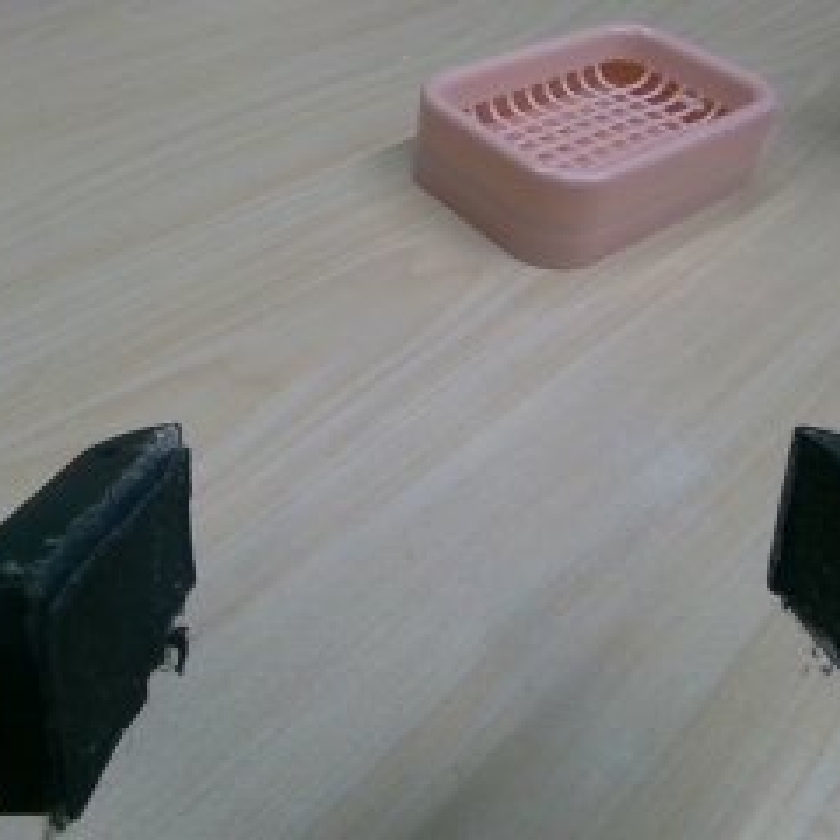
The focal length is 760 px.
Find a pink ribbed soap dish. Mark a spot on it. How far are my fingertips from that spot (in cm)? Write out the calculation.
Where the fingertips would meet: at (481, 470), depth ≈ 11.4 cm
Pink ribbed soap dish: at (589, 134), depth ≈ 28.8 cm
Ahead = object depth − fingertip depth = 28.8 − 11.4 = 17.4 cm
Right of the fingertips ≈ 5.6 cm
Down from the fingertips ≈ -11.6 cm
Straight-line distance = √(ahead² + right² + down²) = √(17.4² + 5.6² + (-11.6)²) = 21.6 cm
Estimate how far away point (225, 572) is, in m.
0.177
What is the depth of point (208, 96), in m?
0.322
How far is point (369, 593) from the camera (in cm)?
17.6
